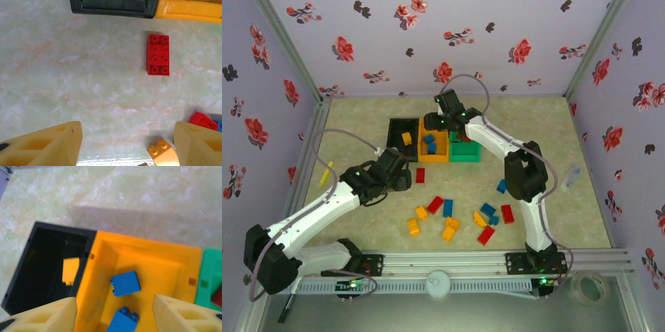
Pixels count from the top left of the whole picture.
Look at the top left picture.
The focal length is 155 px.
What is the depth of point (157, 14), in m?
0.23
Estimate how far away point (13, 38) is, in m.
0.23
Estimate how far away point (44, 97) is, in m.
0.23
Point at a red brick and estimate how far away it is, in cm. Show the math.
Pixel: (157, 54)
Edges: (158, 34), (158, 75)
Apparent span = 75 - 34 = 41 px
Physical span: about 6.3 cm
Distance = focal length * physical span / apparent span = 155 * 6.3 / 41 = 23.8 cm
